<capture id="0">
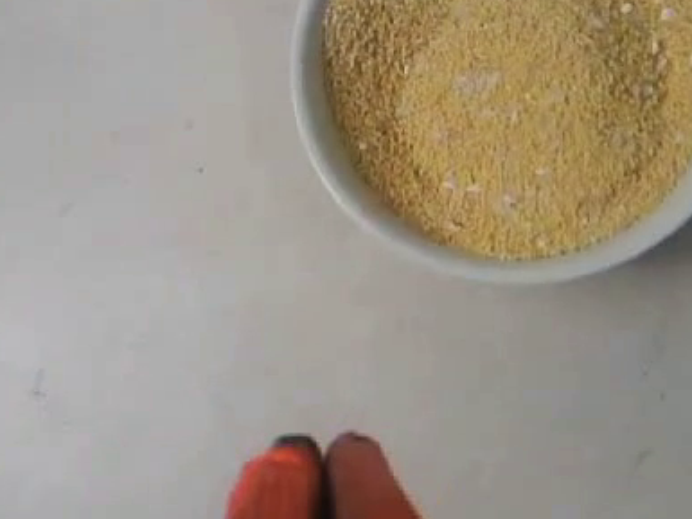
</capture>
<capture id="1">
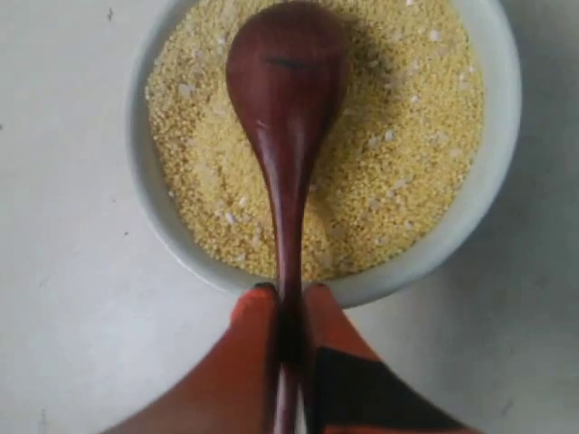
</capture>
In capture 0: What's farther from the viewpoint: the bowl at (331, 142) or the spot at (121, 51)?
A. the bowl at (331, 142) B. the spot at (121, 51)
B. the spot at (121, 51)
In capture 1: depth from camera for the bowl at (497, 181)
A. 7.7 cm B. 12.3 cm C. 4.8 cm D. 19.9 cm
B. 12.3 cm
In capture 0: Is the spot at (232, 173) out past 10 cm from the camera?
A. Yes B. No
A. Yes
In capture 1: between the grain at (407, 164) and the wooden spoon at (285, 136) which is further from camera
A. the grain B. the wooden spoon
A. the grain
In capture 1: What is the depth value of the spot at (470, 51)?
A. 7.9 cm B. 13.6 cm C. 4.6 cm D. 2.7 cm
B. 13.6 cm
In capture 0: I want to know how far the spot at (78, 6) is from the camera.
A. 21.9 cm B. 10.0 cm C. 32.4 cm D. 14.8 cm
C. 32.4 cm
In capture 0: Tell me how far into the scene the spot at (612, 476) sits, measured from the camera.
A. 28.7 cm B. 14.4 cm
A. 28.7 cm
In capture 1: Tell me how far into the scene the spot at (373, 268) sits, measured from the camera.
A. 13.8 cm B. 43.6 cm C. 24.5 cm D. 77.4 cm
A. 13.8 cm
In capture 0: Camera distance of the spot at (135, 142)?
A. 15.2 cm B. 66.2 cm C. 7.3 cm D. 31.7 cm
D. 31.7 cm
